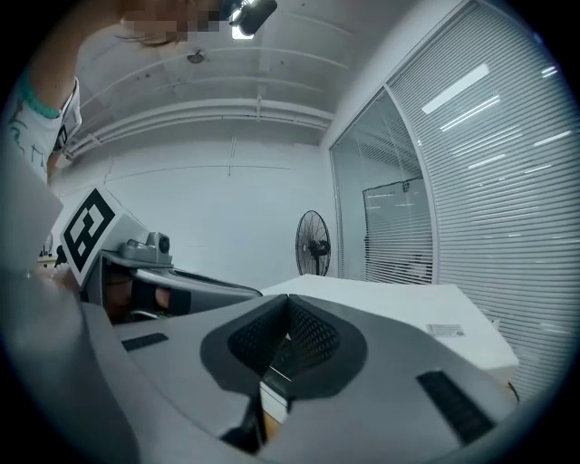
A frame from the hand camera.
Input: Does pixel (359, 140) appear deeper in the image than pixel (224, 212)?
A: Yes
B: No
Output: B: No
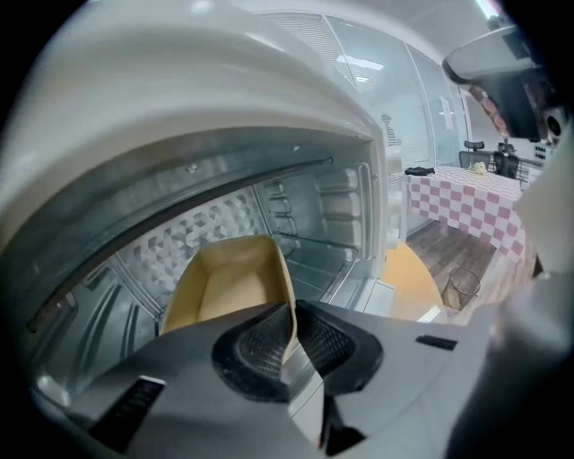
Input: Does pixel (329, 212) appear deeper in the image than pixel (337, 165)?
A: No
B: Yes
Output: B: Yes
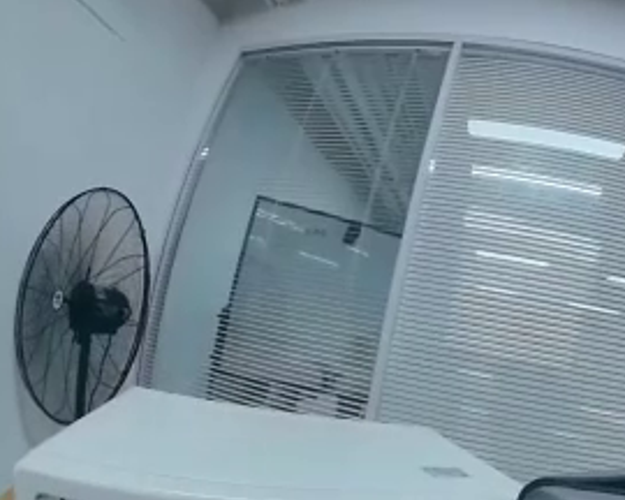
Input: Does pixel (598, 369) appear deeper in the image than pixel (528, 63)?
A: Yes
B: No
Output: B: No
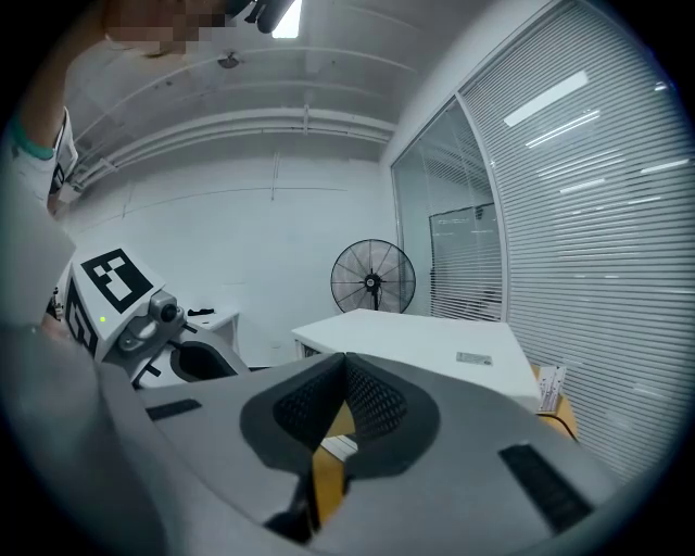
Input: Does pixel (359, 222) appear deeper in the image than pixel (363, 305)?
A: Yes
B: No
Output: A: Yes
